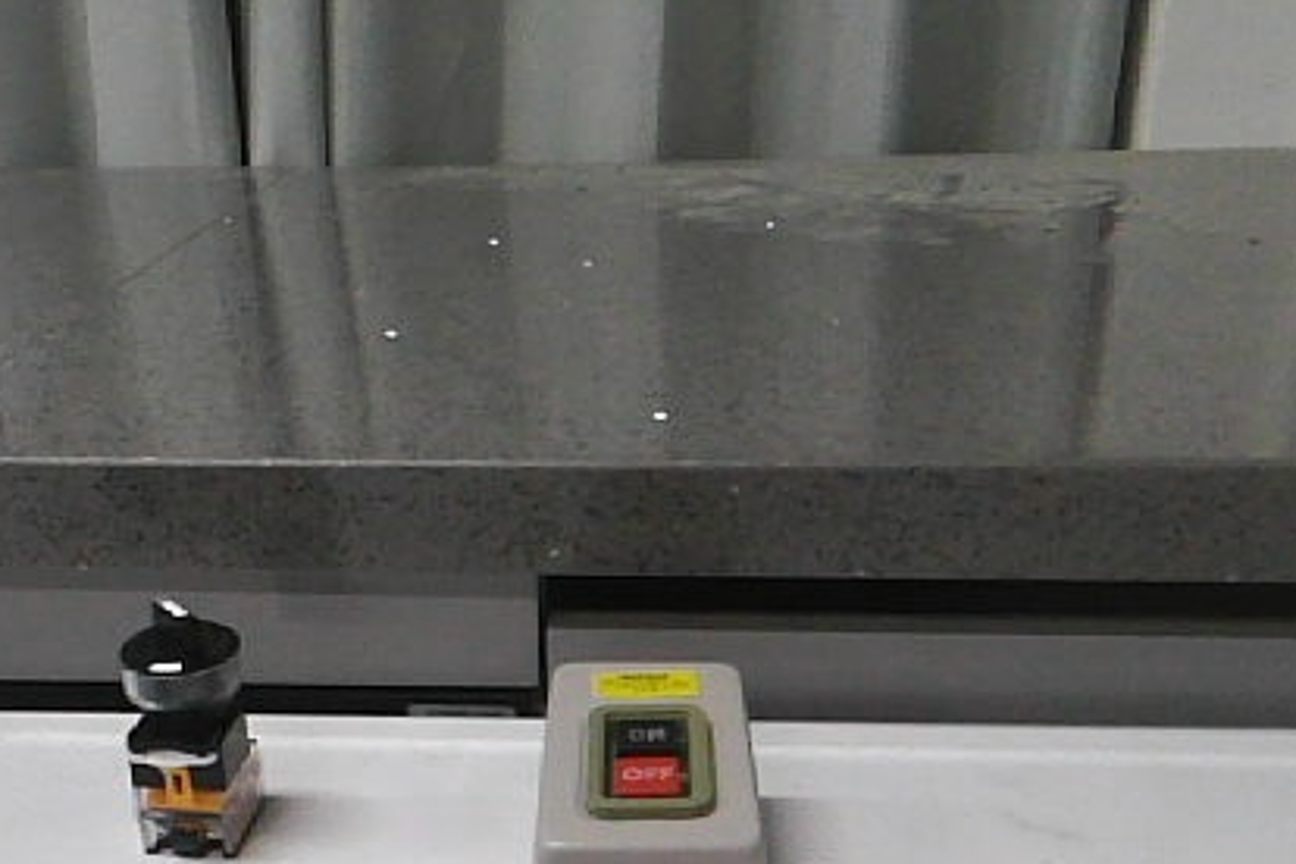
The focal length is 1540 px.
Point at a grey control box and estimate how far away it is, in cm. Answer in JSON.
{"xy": [649, 831], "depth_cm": 38.1}
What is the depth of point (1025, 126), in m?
1.03
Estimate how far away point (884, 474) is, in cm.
47.7
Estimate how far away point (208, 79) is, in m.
1.03
